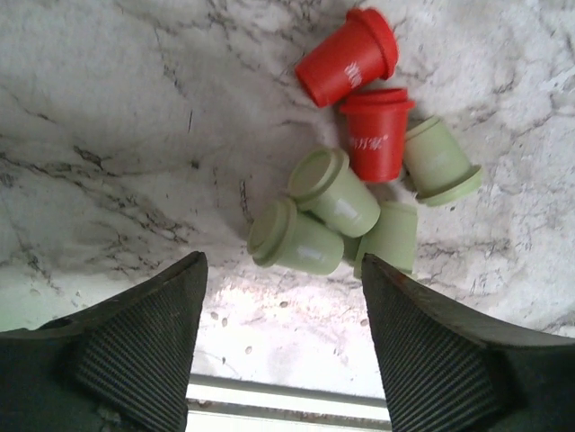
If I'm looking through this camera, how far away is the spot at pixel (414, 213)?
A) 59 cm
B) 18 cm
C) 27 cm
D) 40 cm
B) 18 cm
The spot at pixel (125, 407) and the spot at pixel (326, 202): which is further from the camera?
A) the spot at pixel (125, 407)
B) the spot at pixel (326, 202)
B) the spot at pixel (326, 202)
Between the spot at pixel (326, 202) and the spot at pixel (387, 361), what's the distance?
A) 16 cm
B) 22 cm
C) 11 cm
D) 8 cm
D) 8 cm
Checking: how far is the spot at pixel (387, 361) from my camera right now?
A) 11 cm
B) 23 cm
A) 11 cm
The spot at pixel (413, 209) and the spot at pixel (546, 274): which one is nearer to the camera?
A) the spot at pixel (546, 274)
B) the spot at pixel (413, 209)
B) the spot at pixel (413, 209)
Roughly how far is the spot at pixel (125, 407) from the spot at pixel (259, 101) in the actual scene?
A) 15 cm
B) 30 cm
A) 15 cm
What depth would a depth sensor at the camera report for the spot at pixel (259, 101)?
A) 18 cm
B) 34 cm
A) 18 cm
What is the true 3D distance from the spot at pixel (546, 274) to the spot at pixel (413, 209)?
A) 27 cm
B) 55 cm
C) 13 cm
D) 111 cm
C) 13 cm
